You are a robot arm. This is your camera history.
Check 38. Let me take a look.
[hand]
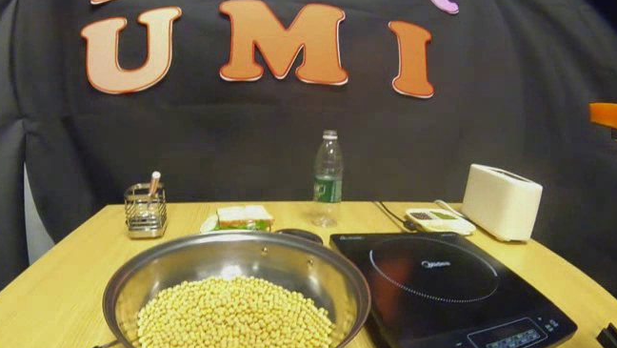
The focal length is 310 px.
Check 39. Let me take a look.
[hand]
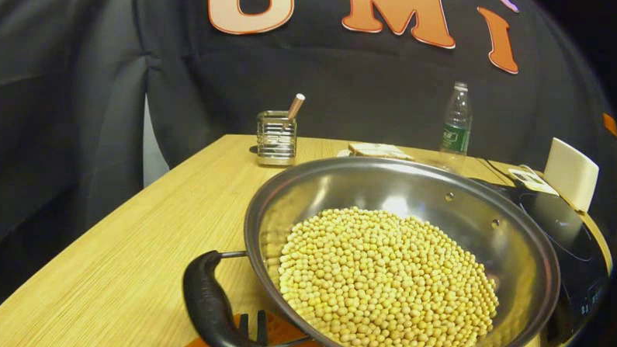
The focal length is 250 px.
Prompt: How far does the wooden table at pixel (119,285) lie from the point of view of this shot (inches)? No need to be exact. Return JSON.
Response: {"result_in": 6}

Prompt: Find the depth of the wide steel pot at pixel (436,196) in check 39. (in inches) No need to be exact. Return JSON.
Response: {"result_in": 12}

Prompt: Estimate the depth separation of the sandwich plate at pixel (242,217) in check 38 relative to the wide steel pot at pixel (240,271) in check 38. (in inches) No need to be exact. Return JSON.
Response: {"result_in": 8}

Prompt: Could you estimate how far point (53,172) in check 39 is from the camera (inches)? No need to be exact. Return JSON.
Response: {"result_in": 15}

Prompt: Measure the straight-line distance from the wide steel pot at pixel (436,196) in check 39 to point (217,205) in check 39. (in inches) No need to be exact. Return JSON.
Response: {"result_in": 12}

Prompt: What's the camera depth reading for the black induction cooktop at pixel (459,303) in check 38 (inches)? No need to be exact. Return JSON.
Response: {"result_in": 12}

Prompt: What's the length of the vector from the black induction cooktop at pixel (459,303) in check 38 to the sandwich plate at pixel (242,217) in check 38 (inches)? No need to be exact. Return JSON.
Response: {"result_in": 17}

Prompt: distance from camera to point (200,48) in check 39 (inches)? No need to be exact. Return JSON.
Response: {"result_in": 27}

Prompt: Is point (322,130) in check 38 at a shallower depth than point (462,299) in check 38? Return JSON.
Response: {"result": false}

